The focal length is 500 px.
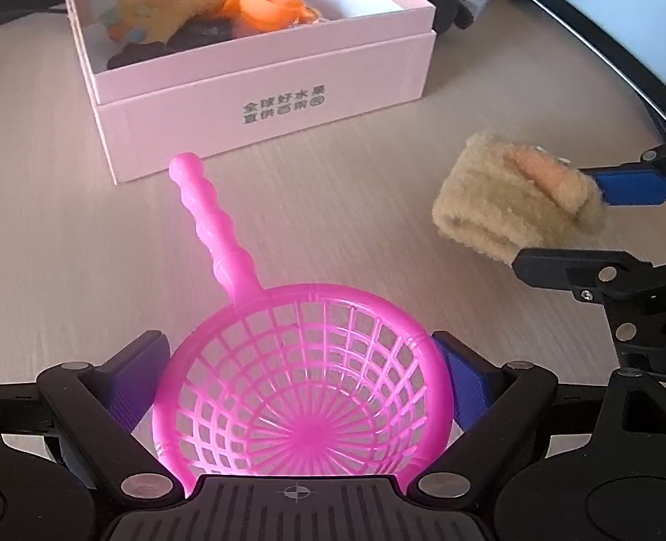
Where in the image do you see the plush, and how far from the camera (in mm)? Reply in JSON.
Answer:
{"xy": [510, 197], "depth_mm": 204}

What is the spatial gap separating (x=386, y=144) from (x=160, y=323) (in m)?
0.16

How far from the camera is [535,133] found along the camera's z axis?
1.021 feet

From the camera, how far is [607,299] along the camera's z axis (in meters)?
0.16

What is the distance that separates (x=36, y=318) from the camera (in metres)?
0.20

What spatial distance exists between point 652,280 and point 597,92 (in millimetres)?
282

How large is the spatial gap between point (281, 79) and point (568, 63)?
0.28m

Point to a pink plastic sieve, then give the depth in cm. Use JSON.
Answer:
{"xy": [301, 393], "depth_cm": 14.2}

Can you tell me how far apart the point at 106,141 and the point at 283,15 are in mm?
159

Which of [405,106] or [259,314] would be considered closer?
[259,314]

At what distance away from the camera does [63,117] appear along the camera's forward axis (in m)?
0.28

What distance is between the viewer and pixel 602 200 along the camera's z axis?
0.21 m

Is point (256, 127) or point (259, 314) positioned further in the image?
point (256, 127)

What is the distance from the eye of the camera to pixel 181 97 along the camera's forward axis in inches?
8.91

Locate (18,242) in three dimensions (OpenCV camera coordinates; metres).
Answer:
(-0.160, -0.011, 0.222)

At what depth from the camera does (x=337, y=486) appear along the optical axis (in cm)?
6.5

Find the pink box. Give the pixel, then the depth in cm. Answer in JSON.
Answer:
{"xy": [267, 90], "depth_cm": 24.9}

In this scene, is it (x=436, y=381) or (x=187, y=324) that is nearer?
(x=436, y=381)

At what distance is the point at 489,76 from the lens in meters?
0.34

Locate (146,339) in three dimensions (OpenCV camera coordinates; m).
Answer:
(-0.051, 0.020, 0.131)
